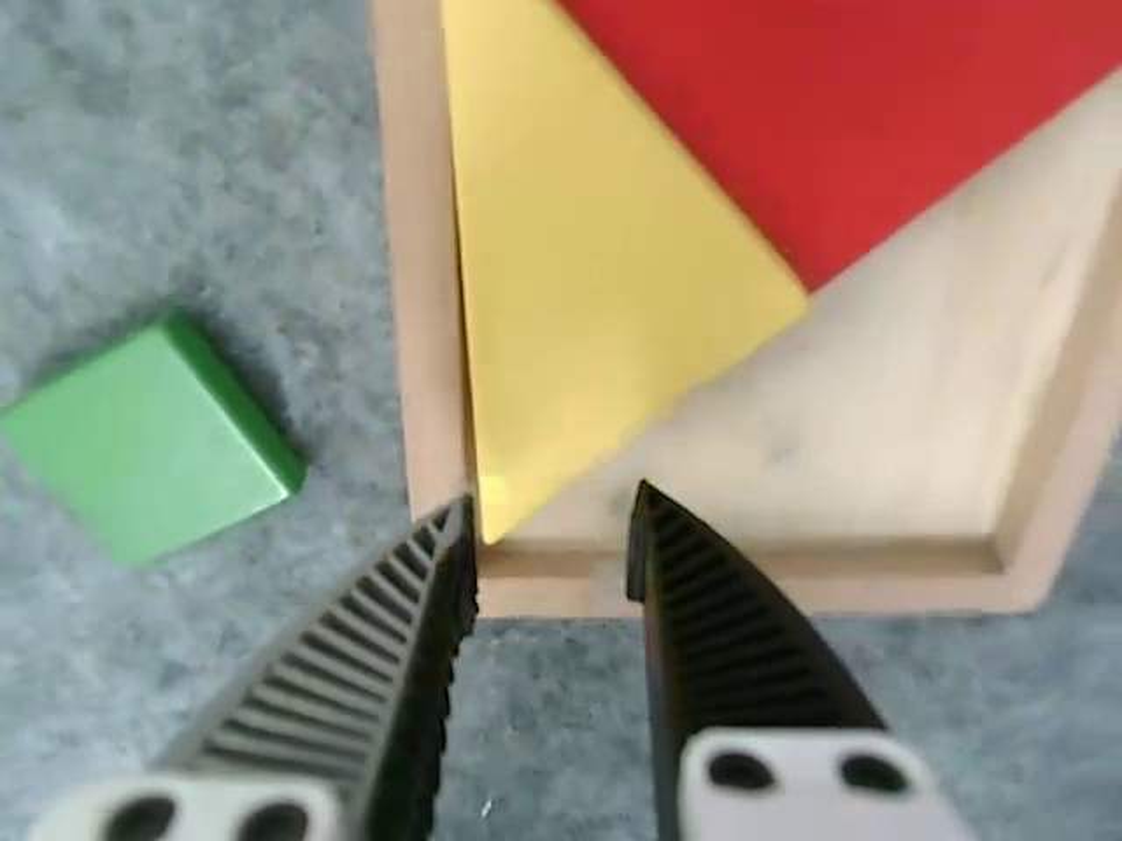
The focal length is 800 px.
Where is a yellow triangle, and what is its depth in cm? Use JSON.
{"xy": [596, 263], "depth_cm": 11.2}
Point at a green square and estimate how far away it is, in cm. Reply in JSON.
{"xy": [149, 440], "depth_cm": 13.5}
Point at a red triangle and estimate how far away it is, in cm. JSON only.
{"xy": [842, 106], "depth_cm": 10.2}
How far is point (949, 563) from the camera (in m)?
0.145
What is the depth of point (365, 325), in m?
0.129
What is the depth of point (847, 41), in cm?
9.8
